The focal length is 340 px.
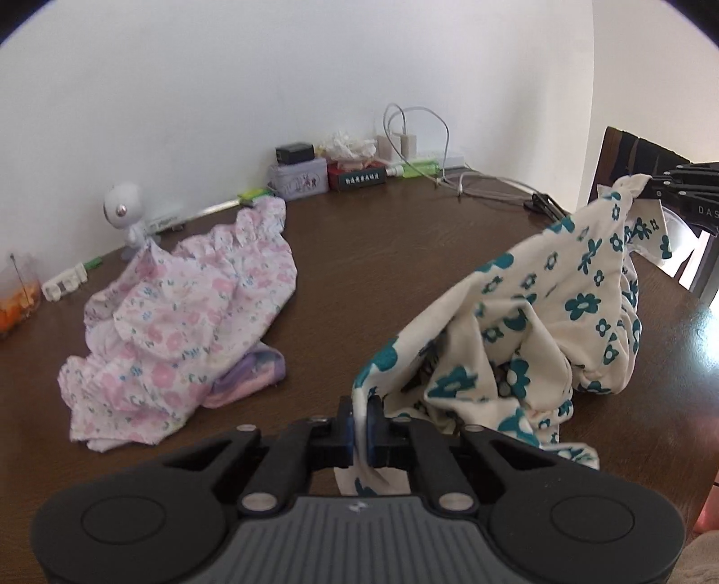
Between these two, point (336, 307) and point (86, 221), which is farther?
point (86, 221)

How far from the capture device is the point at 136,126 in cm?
43.1

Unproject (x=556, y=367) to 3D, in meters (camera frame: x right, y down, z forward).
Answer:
(0.115, 0.024, 0.170)

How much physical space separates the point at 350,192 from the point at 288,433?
22.77 inches

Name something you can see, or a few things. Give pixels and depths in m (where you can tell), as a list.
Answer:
- chair (637, 157)
- brown table (369, 251): 0.421 m
- pink floral garment (188, 314): 0.269 m

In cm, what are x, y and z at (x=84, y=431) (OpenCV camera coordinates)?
(-24.8, 9.6, 21.4)

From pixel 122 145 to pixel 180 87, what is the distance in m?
0.151

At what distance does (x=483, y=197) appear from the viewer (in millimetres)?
561

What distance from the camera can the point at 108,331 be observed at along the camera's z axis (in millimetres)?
259

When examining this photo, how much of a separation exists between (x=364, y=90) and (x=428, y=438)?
72.4 cm

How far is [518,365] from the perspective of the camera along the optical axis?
17.5 centimetres

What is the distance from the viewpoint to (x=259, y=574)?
4.0 centimetres

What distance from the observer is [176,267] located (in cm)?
30.9

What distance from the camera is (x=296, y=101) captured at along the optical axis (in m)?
0.546

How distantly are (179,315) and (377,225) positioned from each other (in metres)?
0.316

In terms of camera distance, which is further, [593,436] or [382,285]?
[382,285]

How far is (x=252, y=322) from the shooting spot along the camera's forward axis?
0.296 m

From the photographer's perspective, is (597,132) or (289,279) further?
(597,132)
